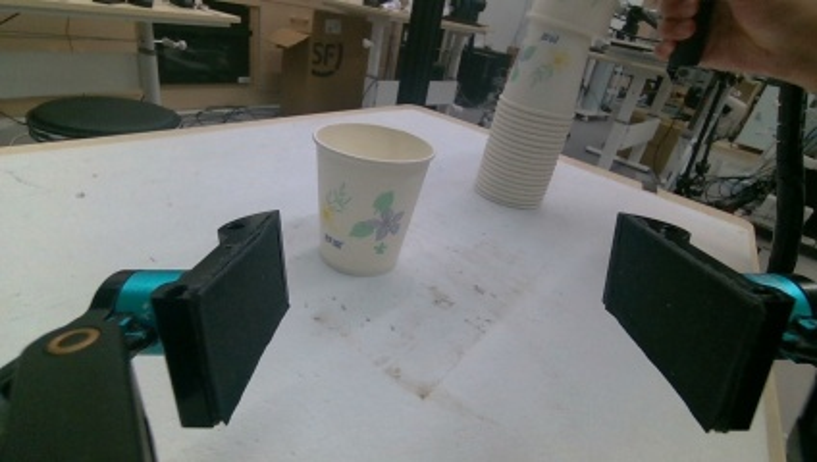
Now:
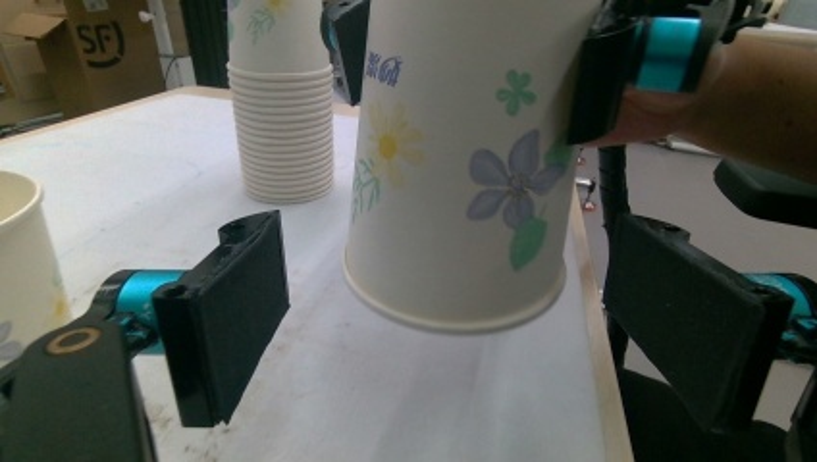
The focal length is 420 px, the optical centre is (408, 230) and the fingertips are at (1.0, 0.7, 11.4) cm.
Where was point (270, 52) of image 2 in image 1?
[540, 95]
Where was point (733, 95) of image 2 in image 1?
out of view
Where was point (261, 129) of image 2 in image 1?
[511, 147]
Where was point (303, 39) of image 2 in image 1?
[566, 91]
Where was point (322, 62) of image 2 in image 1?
[570, 110]
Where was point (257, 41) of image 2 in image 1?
[534, 85]
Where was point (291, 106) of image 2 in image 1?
[540, 136]
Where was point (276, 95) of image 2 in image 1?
[532, 125]
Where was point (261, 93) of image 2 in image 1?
[521, 121]
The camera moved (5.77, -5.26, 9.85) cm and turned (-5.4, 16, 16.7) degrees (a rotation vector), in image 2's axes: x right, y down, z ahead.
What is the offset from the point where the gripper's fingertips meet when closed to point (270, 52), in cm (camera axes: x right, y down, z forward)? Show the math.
Match in image 1: (540, 95)
Lens distortion: small
With the camera's turn undone = (540, 95) rotated by (5.4, -16, -16.7) degrees = (373, 40)
Shift in x = 373 − 270 = 103 px
Pixels from centre = 373 − 408 = -35 px
Depth = (focal length × move right − pixels from centre × move ahead) / shift = (420 × 5.77 − (-35) × 9.85) / 103 = (2423.4 − (-344.75)) / 103 = 2768.15 / 103 = 26.9 cm
Right of the camera ≈ -8.9 cm
Down from the camera ≈ -11.5 cm
Offset = (right, down, depth) − fingertips = (-8.9, -11.5, 26.9) − (1.0, 0.7, 11.4) = (-9.9, -12.2, 15.5) cm
Between the fingers? no
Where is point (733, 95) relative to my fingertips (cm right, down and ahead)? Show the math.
Match in image 1: out of view, so can't triangulate
Depth ≈ 21.0 cm
Right of the camera ≈ 16.4 cm
Down from the camera ≈ -6.9 cm
Offset = (right, down, depth) − fingertips = (16.4, -6.9, 21.0) − (1.0, 0.7, 11.4) = (15.4, -7.6, 9.6) cm
Between the fingers? no
